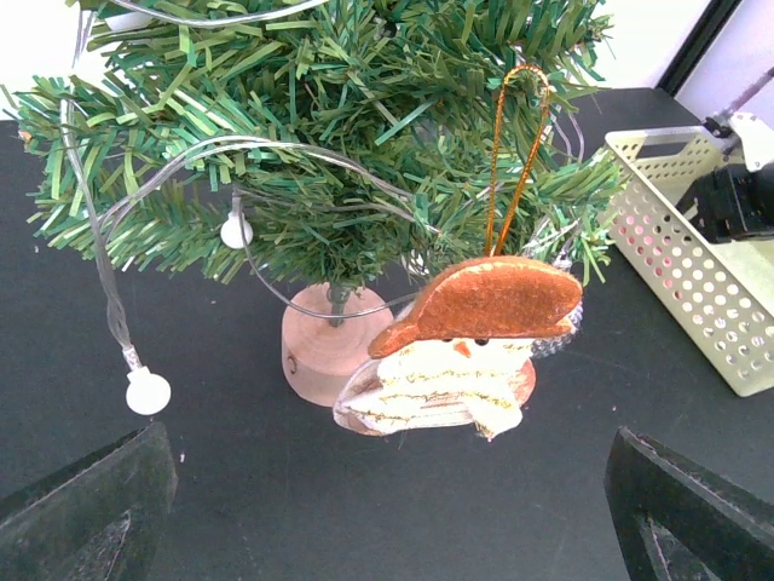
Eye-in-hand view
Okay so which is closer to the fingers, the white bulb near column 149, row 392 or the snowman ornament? the snowman ornament
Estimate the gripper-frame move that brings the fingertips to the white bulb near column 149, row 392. 9.2 cm left, 3.9 cm down and 7.1 cm forward
